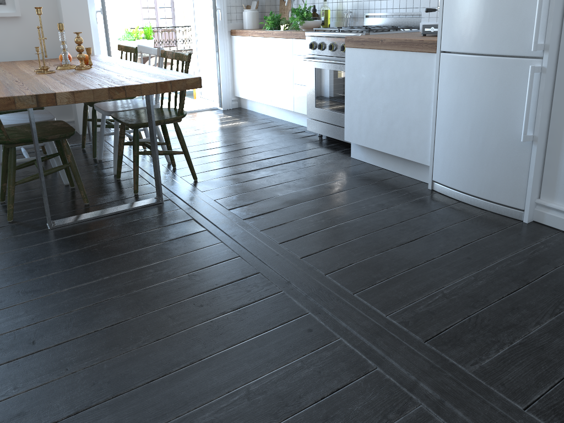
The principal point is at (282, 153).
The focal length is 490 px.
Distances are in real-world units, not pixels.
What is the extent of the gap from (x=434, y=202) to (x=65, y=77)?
227 cm

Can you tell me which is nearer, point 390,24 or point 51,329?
point 51,329

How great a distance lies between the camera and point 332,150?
3794 mm

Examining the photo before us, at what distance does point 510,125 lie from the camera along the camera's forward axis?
7.86 ft

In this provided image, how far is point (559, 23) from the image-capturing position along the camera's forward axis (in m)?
2.19

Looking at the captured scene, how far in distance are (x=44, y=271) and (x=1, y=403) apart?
2.57 ft

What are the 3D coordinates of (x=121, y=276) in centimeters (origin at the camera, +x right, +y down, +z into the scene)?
(-67, 52, 204)

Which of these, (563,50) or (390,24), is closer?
(563,50)

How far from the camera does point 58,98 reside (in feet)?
7.58

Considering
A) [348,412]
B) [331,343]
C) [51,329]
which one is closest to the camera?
[348,412]

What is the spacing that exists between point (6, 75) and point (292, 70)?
2.35 meters

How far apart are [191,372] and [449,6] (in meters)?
2.16

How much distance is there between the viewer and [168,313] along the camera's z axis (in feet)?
5.83

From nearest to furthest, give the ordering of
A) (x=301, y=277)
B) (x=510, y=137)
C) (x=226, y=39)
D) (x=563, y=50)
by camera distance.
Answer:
(x=301, y=277)
(x=563, y=50)
(x=510, y=137)
(x=226, y=39)

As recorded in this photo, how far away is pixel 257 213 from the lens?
104 inches

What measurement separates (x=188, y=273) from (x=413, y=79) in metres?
1.73

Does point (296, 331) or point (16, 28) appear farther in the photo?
point (16, 28)

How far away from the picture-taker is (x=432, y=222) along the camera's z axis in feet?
8.09

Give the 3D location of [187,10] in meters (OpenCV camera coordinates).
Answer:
(-2.63, -3.99, 13.50)

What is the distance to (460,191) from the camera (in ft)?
8.95

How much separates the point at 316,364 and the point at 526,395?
0.60 meters

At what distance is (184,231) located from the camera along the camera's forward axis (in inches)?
96.6

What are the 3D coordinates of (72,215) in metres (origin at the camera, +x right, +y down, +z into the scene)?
(-1.16, 0.34, 2.69)
